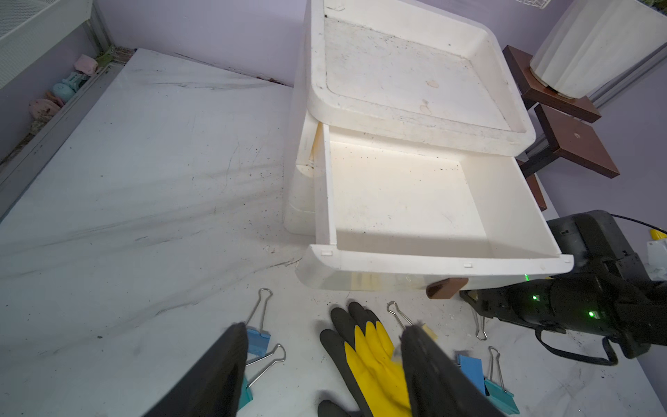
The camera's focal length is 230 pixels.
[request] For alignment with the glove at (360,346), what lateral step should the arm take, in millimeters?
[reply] 44 mm to the right
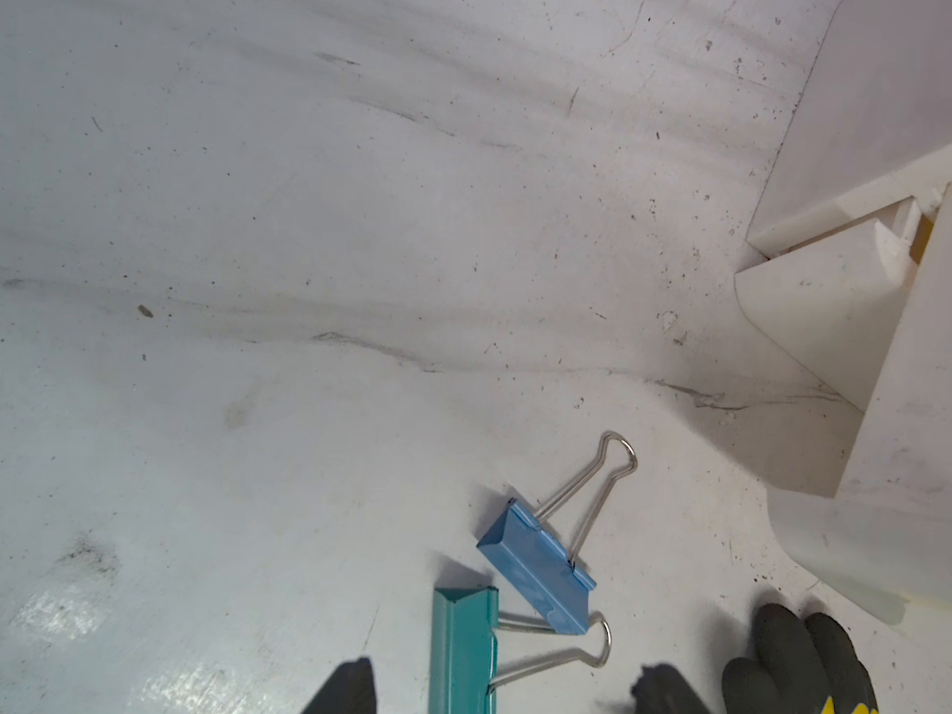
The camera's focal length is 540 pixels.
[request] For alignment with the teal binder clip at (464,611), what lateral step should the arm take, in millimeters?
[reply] 19 mm to the left
